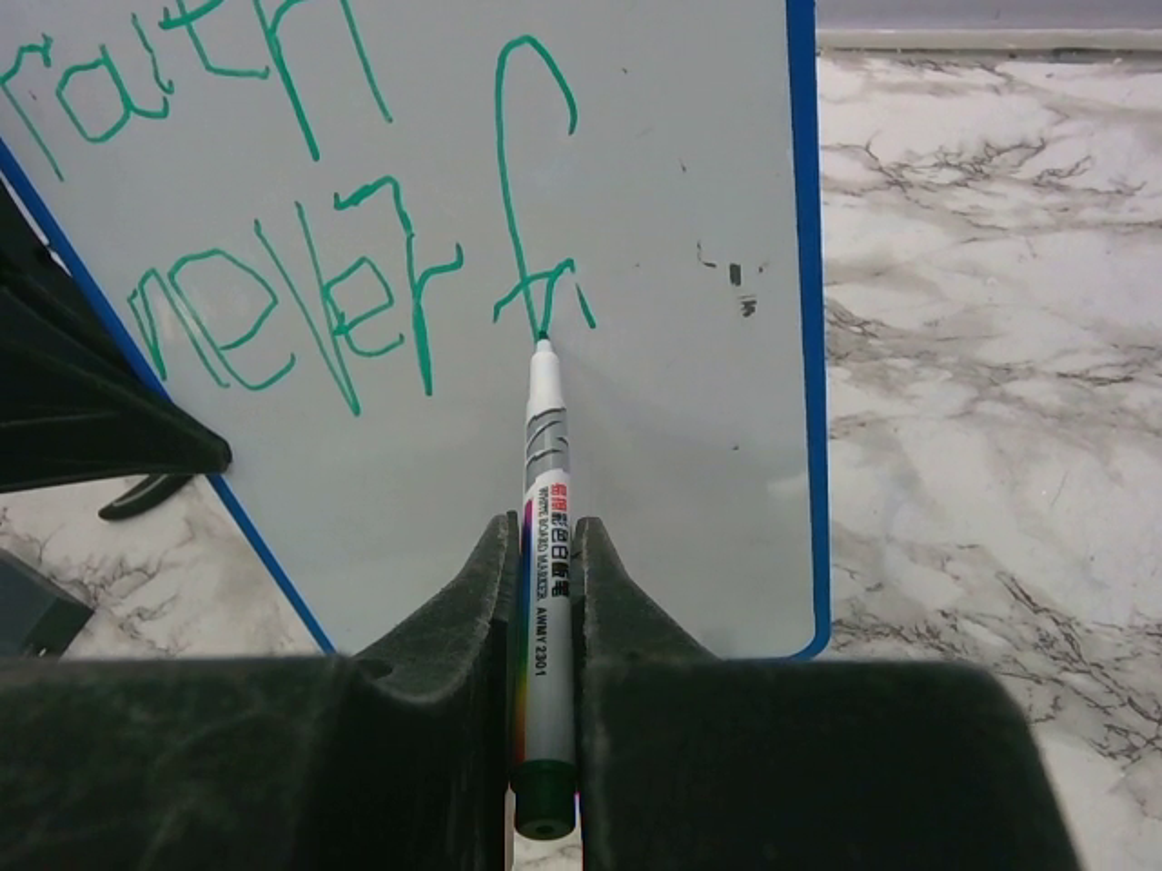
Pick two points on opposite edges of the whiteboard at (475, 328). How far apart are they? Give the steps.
Real span ≈ 21.1 cm
Edge pixels: (109, 328), (821, 328)
Apparent span = 821 − 109 = 712 px
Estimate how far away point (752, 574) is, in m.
0.244
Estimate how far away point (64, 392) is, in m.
0.217
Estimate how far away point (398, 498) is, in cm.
24.6
